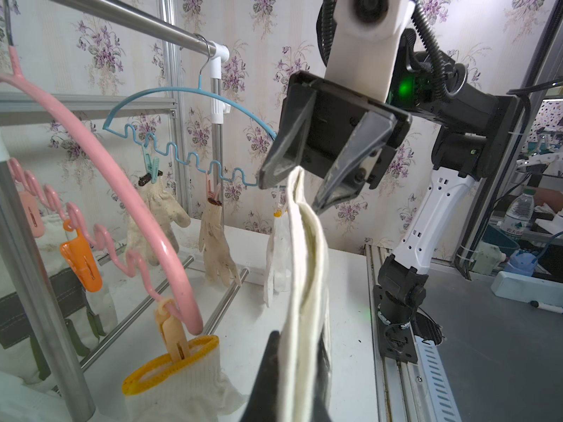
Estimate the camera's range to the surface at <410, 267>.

Approximately 47.0 cm.

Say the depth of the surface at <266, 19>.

Approximately 69.9 cm.

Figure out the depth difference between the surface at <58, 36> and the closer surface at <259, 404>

Approximately 46.0 cm.

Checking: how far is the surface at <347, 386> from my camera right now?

Approximately 41.4 cm.

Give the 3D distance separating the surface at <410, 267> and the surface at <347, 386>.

Approximately 23.9 cm.

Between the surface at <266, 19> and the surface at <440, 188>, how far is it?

Approximately 65.3 cm.

